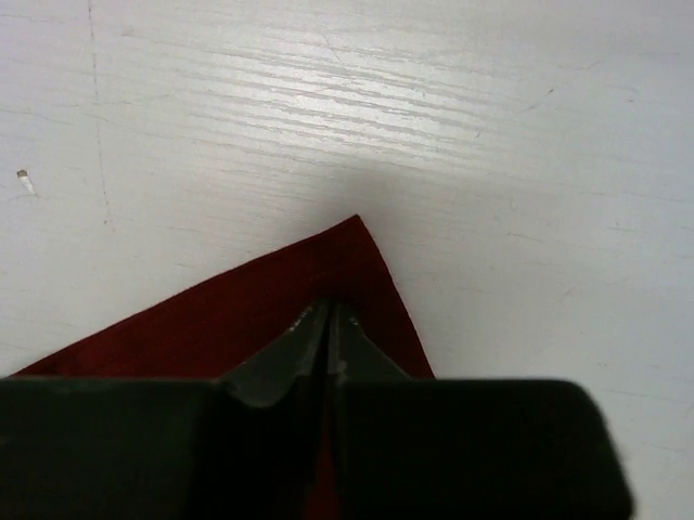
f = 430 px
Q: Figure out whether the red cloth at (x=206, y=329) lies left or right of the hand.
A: That's left.
